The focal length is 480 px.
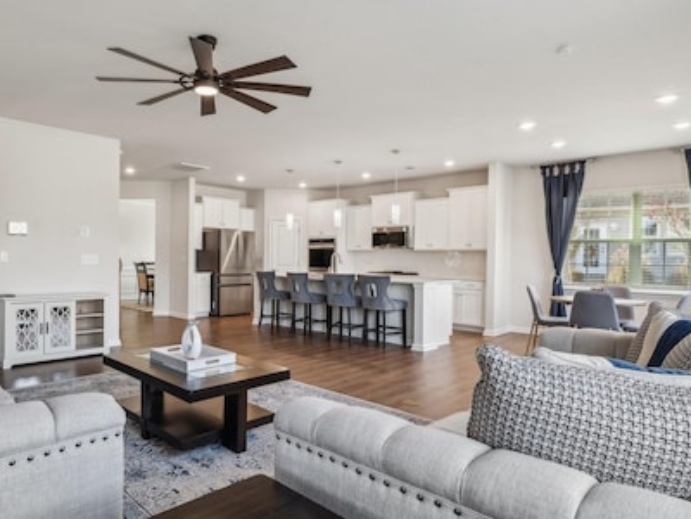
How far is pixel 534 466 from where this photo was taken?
1062mm

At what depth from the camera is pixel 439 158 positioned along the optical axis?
7.15 metres

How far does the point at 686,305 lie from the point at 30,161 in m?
6.99

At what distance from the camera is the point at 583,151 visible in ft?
22.7

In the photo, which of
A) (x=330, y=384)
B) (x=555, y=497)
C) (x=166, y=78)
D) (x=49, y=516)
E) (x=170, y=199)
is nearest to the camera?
(x=555, y=497)

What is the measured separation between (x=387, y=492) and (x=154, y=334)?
612 cm

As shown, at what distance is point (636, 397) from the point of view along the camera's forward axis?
44.4 inches

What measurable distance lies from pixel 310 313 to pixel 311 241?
9.89 feet

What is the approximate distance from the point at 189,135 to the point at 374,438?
4.89 meters

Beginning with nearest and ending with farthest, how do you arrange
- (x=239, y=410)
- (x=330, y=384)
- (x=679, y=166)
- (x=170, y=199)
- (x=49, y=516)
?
(x=49, y=516) < (x=239, y=410) < (x=330, y=384) < (x=679, y=166) < (x=170, y=199)

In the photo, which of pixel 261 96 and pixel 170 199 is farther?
pixel 170 199

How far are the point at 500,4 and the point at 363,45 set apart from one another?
33.3 inches

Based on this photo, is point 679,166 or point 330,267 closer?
point 679,166

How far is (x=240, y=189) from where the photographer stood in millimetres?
9710

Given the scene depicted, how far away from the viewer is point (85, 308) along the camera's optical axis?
494 cm

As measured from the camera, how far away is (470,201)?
8.00 meters

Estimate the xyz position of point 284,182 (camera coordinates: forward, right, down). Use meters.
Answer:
(8.96, -1.23, -1.46)

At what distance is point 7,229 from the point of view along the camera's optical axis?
4.46 m

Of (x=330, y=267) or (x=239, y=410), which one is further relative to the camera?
(x=330, y=267)

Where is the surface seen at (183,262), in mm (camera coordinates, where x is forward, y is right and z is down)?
(8179, -2939, 46)

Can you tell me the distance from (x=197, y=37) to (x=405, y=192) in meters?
6.19

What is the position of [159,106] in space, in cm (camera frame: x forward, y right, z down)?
(424, -176, -144)

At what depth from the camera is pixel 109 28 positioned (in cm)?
277
